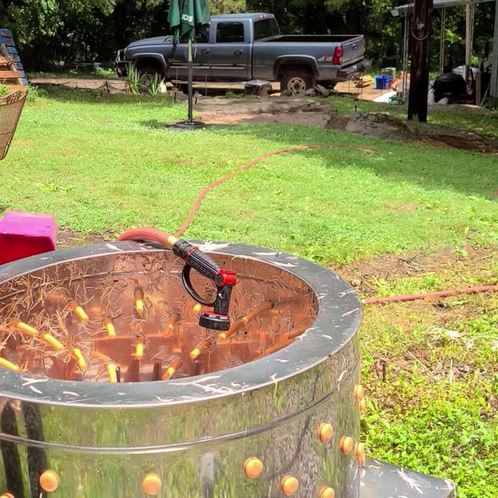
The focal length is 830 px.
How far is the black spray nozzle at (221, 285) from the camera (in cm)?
197.9
